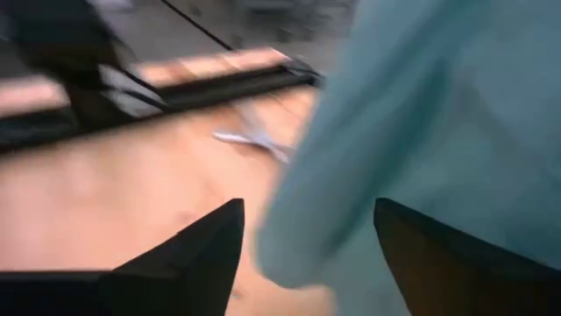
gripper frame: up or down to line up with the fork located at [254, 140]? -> down
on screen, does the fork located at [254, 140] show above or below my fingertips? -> above
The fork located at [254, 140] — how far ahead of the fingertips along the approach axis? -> roughly 28.2 centimetres
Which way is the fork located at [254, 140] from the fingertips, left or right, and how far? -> 5.0 centimetres left
